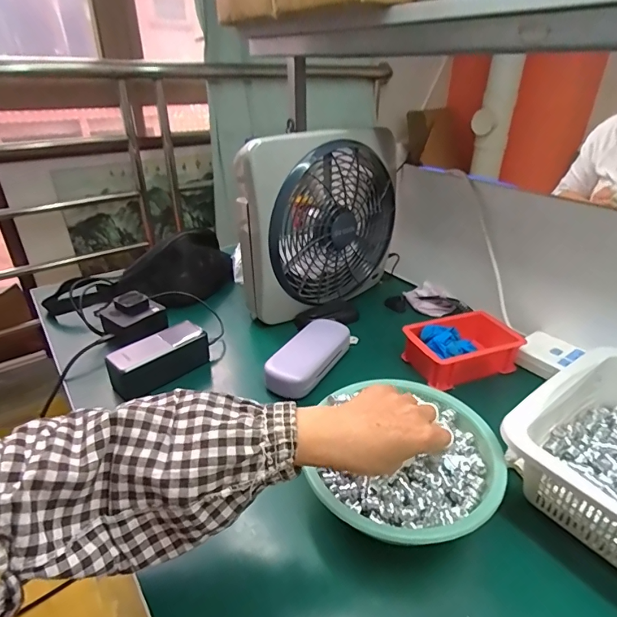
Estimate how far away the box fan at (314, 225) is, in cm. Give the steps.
Edges: (288, 133), (288, 321)
Real size: about 32.3 cm
Size in the image = 321 - 133 = 188 px
Focal length: about 420 px
Depth = focal length * real size / size in the image = 420 * 32.3 / 188 = 72.2 cm
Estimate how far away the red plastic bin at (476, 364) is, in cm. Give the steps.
Edges: (404, 361), (523, 336)
Real size: about 17.4 cm
Size in the image = sqrt((523 - 404)^2 + (361 - 336)^2) = 122 px
Depth = focal length * real size / size in the image = 420 * 17.4 / 122 = 59.9 cm
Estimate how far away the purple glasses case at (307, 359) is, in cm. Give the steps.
Edges: (272, 393), (342, 323)
Real size: about 14.0 cm
Size in the image = sqrt((342 - 272)^2 + (393 - 323)^2) = 99 px
Depth = focal length * real size / size in the image = 420 * 14.0 / 99 = 59.4 cm
